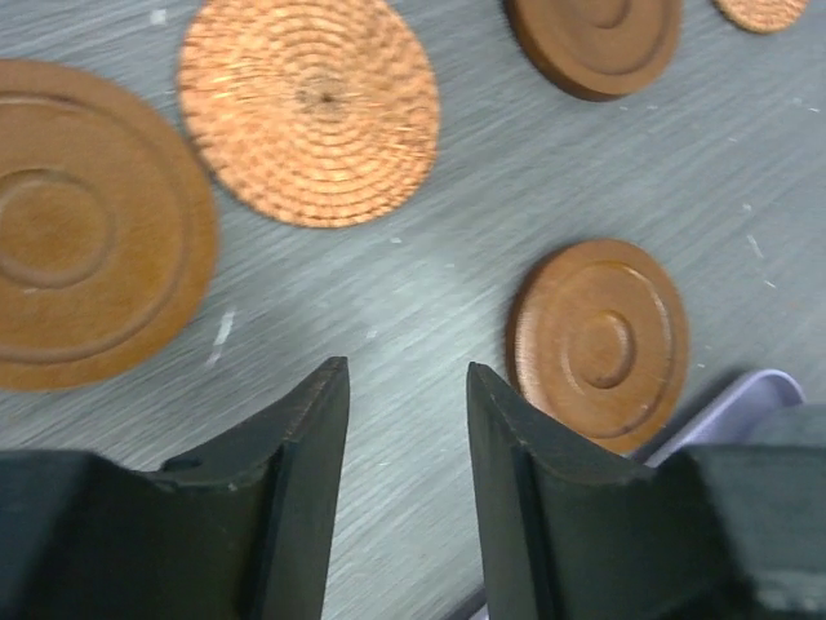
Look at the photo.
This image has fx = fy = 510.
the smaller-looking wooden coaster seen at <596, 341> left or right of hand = right
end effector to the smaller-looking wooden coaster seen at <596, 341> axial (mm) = 70
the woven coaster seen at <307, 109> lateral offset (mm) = left 41
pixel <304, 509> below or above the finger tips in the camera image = below
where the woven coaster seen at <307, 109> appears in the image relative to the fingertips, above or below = above
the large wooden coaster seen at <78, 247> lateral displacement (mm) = left 114
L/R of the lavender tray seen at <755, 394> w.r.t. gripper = right
